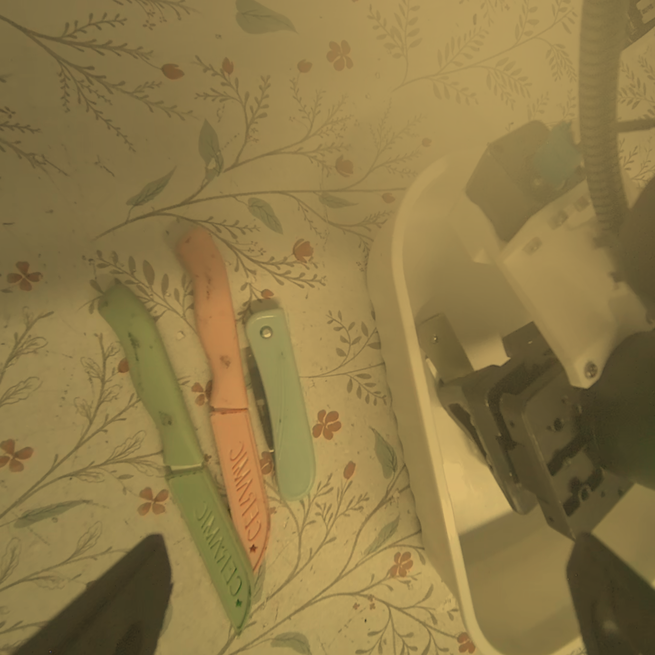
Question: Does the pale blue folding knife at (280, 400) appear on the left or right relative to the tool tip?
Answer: I'm going with left.

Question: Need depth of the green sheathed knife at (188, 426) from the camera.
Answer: 19.8 cm or so.

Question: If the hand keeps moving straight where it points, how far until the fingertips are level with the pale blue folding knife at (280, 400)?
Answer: 11.2 cm more.

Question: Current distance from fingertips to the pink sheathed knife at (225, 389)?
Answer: 13.3 cm in a straight line.

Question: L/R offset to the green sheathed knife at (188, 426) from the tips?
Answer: Roughly 8.7 cm to the left for the green sheathed knife at (188, 426).

